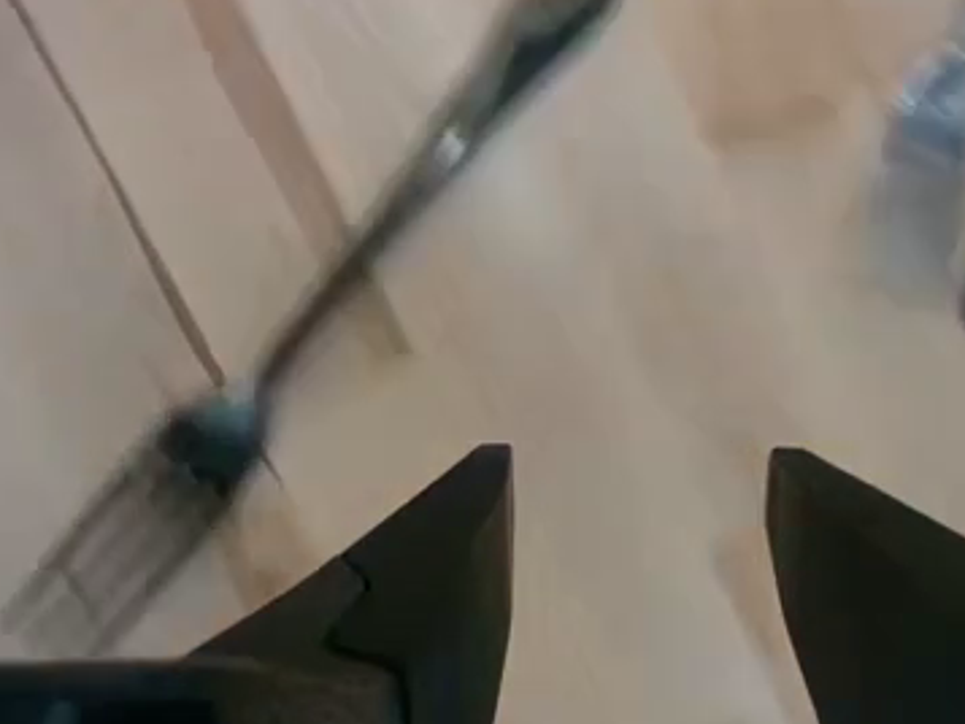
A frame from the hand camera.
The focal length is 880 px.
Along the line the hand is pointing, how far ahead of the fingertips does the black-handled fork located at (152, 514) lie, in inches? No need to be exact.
4 inches

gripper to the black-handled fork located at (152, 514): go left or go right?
left

